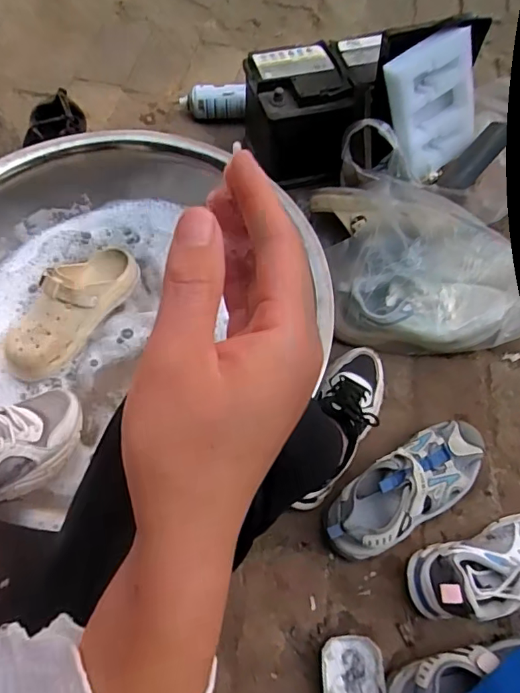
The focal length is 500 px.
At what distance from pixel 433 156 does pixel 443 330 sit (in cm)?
28.6

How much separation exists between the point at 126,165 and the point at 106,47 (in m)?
0.514

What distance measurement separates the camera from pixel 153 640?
0.176m

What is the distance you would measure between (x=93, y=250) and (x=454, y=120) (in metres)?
0.621

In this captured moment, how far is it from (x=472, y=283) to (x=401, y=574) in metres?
0.451

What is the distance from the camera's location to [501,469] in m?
0.744

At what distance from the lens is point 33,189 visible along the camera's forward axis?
812mm

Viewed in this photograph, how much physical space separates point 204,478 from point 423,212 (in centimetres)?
70.5

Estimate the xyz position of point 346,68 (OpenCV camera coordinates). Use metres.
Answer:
(0.144, -0.460, 0.829)

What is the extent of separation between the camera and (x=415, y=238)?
2.432 feet

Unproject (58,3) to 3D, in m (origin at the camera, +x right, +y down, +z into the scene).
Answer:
(-0.468, -0.799, 1.164)

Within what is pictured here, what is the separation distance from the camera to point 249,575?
690mm

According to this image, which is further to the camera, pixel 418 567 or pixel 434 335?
pixel 434 335

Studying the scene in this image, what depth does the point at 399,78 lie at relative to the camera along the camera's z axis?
70.6cm

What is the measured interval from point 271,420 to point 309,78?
812 mm

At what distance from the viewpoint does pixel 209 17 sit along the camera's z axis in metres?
1.134

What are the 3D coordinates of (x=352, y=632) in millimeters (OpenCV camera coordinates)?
(120, 372, 651)

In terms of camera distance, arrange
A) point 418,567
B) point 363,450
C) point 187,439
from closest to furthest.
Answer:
point 187,439 < point 418,567 < point 363,450

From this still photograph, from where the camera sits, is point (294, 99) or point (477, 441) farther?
point (294, 99)

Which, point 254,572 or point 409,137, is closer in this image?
point 254,572

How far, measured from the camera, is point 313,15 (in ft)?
3.837

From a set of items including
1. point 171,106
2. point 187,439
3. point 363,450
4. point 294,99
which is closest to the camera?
point 187,439

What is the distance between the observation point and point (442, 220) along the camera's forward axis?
764 millimetres
